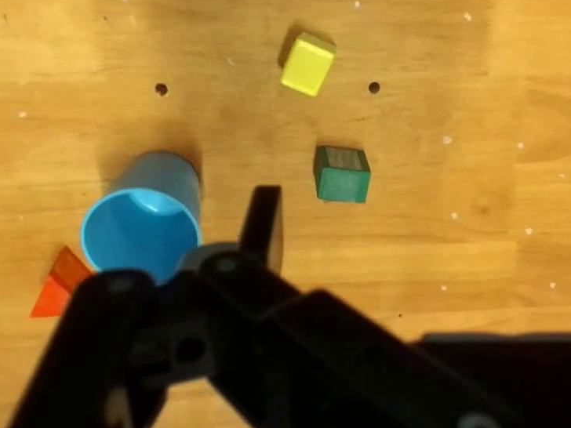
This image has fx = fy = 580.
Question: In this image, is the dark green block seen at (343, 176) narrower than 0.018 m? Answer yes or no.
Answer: No

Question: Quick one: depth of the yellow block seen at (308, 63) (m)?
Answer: 0.371 m

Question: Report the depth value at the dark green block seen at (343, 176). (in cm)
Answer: 40.8 cm

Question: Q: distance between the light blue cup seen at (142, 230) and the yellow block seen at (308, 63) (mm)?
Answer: 175 mm

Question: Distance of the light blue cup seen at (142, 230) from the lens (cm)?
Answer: 42.1 cm

